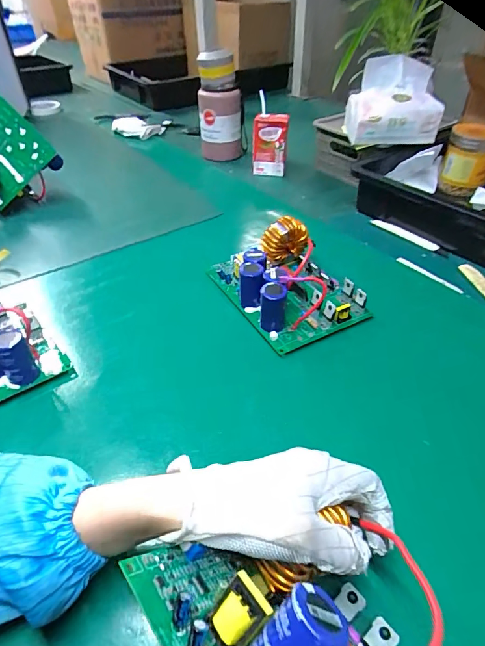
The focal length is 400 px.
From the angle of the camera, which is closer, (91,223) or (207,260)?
(207,260)

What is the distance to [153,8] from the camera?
4.775ft

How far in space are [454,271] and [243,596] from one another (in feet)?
1.769

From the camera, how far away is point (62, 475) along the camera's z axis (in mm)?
265

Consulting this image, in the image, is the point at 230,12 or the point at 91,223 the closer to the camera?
the point at 91,223

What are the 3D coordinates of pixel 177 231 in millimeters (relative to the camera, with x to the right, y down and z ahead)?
(-106, -150, 662)

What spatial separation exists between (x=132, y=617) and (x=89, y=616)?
0.093ft

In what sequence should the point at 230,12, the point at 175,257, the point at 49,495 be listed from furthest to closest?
the point at 230,12
the point at 175,257
the point at 49,495

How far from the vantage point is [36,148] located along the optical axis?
71.2cm

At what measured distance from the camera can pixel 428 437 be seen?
0.523 metres

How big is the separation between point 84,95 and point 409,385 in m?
1.741

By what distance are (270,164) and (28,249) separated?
488 millimetres

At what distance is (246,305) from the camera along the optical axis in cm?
49.1

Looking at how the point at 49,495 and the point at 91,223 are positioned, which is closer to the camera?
the point at 49,495

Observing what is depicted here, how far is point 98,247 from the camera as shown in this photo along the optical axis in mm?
620

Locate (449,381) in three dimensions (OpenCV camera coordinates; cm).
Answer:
(26.4, 7.4, 51.3)

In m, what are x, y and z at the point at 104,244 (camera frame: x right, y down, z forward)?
(-0.212, -0.122, 0.621)

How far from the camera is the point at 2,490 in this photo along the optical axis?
23.4 centimetres

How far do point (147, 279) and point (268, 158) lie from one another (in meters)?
0.413

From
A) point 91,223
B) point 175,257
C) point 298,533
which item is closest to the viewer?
point 298,533

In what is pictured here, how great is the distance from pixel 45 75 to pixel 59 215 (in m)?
1.254

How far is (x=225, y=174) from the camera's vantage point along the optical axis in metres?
0.886

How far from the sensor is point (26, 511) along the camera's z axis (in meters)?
0.224
